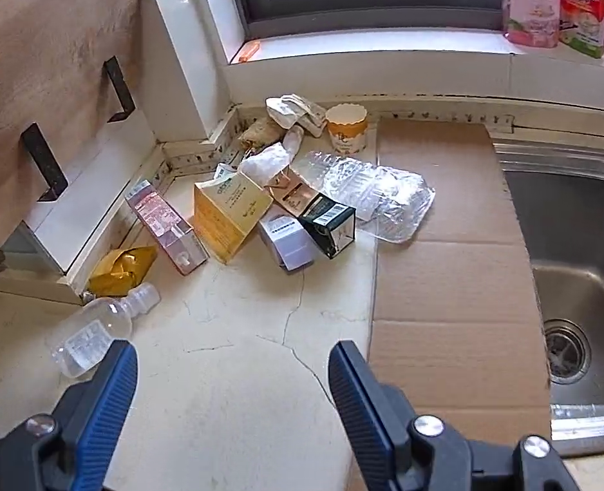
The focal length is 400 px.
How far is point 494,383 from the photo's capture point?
27.6 cm

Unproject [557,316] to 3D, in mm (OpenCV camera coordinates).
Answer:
(405, 107, 514)

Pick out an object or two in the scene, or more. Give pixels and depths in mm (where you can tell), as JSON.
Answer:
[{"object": "white box", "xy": [284, 243], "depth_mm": 382}, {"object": "paper cup", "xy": [346, 127], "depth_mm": 488}, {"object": "black box", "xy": [329, 220], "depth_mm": 372}, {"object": "yellow wrapper", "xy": [121, 272], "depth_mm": 393}, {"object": "pink carton", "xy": [166, 220], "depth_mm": 403}, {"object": "clear bottle", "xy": [102, 333]}]

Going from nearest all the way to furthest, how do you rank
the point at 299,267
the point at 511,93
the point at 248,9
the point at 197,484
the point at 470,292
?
the point at 197,484, the point at 470,292, the point at 299,267, the point at 511,93, the point at 248,9

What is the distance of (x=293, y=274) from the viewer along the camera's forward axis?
394 millimetres

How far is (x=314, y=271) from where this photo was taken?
393 mm

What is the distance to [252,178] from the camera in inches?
16.90

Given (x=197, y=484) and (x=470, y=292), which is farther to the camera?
(x=470, y=292)

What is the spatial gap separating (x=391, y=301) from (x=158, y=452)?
23.8cm

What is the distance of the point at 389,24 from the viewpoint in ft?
1.83

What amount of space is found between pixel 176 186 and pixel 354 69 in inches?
12.07

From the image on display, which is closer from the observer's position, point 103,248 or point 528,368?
point 528,368

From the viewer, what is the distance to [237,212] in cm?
41.9

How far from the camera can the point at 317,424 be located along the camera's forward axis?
0.937ft

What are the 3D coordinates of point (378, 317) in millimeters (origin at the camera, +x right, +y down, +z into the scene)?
(68, 62, 337)

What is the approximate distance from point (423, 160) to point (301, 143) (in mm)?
171

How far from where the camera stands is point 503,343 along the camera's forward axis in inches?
11.72

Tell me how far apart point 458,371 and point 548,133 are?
421 mm
